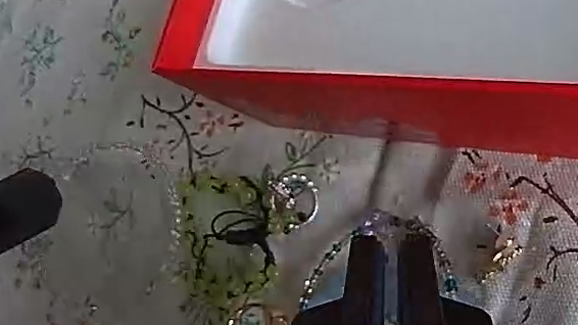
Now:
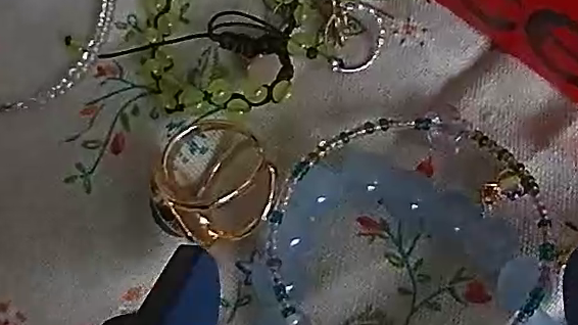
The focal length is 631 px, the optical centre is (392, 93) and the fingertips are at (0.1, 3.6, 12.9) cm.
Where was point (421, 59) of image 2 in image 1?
[344, 184]
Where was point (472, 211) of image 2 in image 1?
[412, 274]
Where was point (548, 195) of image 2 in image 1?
[447, 238]
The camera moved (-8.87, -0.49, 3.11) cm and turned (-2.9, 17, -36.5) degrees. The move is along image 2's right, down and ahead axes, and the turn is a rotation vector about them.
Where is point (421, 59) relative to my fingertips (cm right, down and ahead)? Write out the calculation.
Match in image 1: (344, 184)
Lens distortion: small
Without the rotation = (344, 184) rotated by (2.9, -17, 36.5) degrees = (120, 49)
Disparity in x = 120 - 421 = -301 px
Pixels from centre = 120 - 392 = -272 px
Depth = (focal length * move right - pixels from centre * move ahead) / disparity = (631 * (-8.87) - (-272) * 3.11) / (-301) = (-5596.97 - (-845.92)) / (-301) = -4751.05 / (-301) = 15.8 cm
Right of the camera = (x - centre x) * depth / focal length = (421 - 392) * 15.8 / 631 = 0.7 cm
Down from the camera = (y - centre y) * depth / focal length = (59 - 93) * 15.8 / 631 = -0.9 cm
From the fingertips = (right, down, depth) - fingertips = (0.7, -0.9, 15.8) - (0.1, 3.6, 12.9) = (0.6, -4.5, 2.9) cm
Between the fingers? no
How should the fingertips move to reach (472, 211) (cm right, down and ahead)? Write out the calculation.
Match in image 1: (412, 274)
Lens distortion: small
Without the rotation = (412, 274) rotated by (2.9, -17, 36.5) degrees = (125, 167)
Disparity in x = 125 - 472 = -347 px
Pixels from centre = 125 - 392 = -267 px
Depth = (focal length * move right - pixels from centre * move ahead) / disparity = (631 * (-8.87) - (-267) * 3.11) / (-347) = (-5596.97 - (-830.37)) / (-347) = -4766.6 / (-347) = 13.7 cm
Right of the camera = (x - centre x) * depth / focal length = (472 - 392) * 13.7 / 631 = 1.7 cm
Down from the camera = (y - centre y) * depth / focal length = (211 - 93) * 13.7 / 631 = 2.6 cm
From the fingertips = (right, down, depth) - fingertips = (1.7, 2.6, 13.7) - (0.1, 3.6, 12.9) = (1.6, -1.0, 0.8) cm
Between the fingers? maybe
